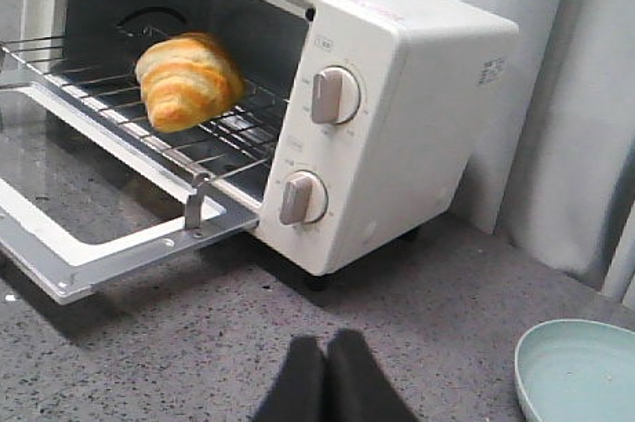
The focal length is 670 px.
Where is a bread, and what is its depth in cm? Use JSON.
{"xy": [188, 76], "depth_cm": 50.0}
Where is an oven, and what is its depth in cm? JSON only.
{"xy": [387, 108], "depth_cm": 42.1}
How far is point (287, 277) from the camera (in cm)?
50.7
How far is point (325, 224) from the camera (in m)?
0.456
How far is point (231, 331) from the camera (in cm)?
43.4
